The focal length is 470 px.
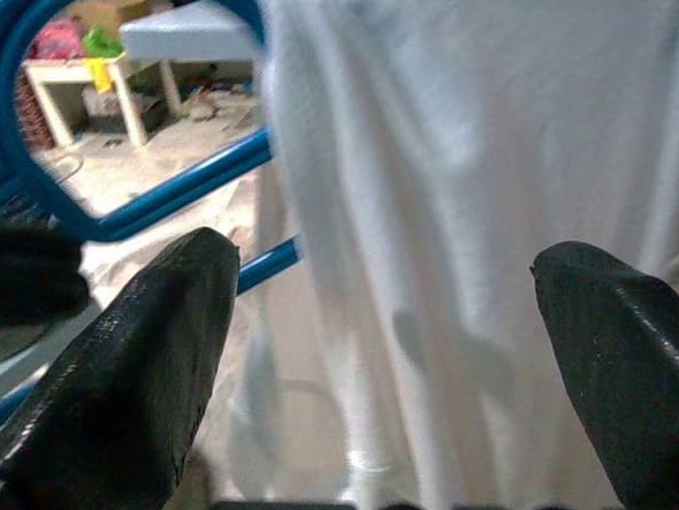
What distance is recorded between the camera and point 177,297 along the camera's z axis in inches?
2.82

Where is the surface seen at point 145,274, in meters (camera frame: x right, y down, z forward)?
(-0.032, 0.003, 0.079)

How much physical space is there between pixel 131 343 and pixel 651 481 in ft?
0.249

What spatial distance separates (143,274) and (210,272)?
11 mm

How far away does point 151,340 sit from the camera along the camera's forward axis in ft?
0.207

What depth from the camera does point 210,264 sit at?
8.4cm

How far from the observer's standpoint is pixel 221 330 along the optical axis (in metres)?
0.093

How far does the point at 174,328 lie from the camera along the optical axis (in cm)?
6.8

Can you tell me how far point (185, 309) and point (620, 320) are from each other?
68 mm

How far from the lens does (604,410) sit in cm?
7.7

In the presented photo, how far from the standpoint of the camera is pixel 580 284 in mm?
83

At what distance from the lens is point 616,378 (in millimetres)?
74

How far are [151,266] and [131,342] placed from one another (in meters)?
0.023

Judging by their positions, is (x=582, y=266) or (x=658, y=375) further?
(x=582, y=266)

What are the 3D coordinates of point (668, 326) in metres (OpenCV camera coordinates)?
(0.047, 0.010, 0.066)

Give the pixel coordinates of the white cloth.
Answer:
[475,204]
